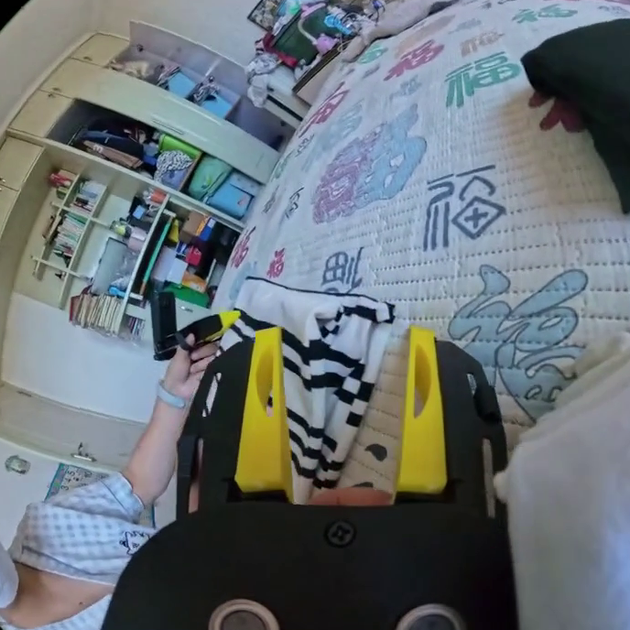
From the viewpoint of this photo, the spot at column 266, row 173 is 85.1 inches away.
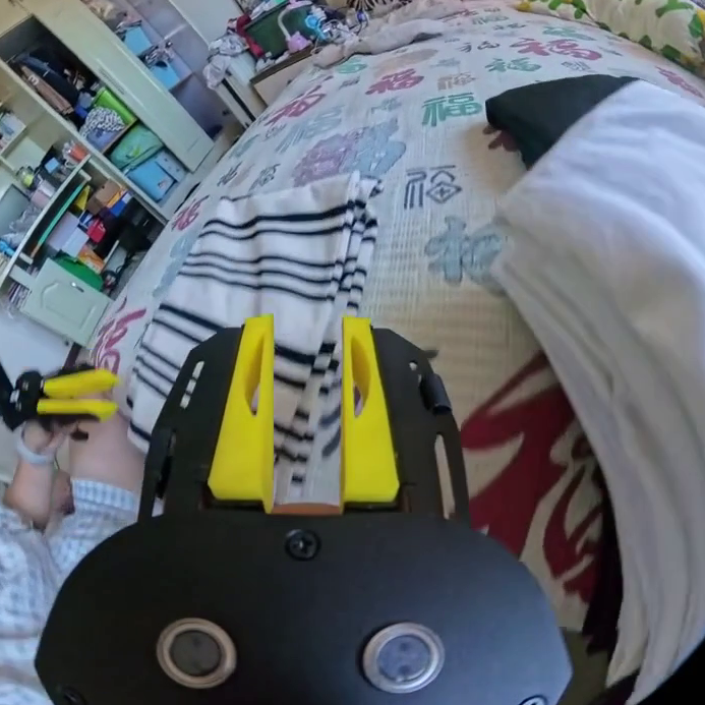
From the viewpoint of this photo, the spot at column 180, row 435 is 2.6 inches away.
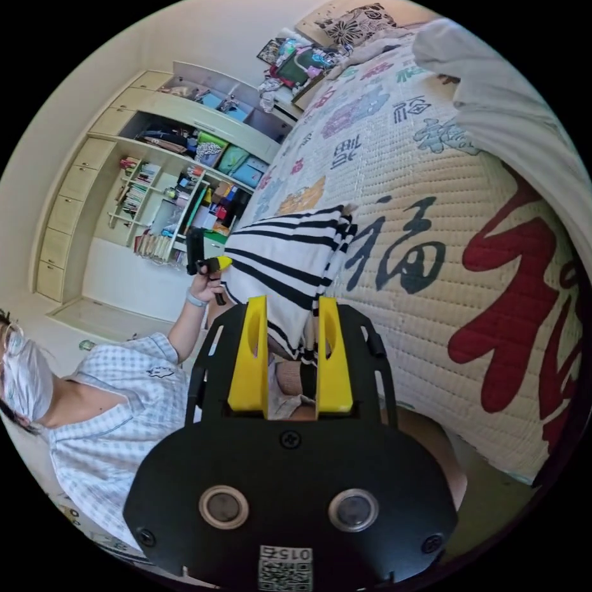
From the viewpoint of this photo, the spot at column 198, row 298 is 16.9 inches away.
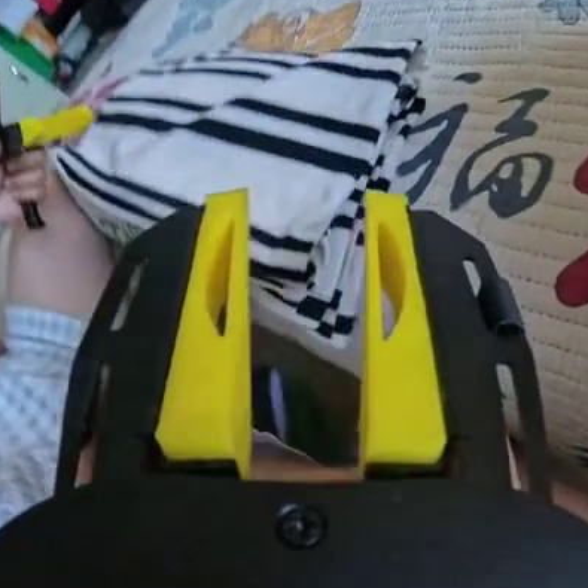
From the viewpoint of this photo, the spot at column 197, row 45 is 16.7 inches away.
